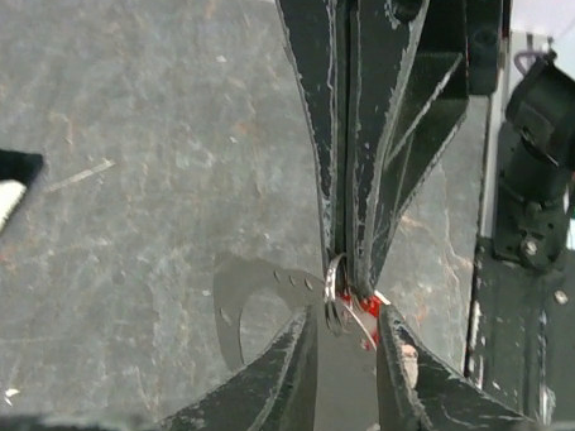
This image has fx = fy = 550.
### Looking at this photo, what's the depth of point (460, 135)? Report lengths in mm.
~604 mm.

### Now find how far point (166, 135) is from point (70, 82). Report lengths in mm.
~143 mm.

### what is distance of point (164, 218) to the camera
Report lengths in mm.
~525 mm.

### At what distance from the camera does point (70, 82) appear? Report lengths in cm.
~65.1 cm.

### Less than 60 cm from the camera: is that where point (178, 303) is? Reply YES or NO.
YES.

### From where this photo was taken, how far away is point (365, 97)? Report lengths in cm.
~14.0 cm.

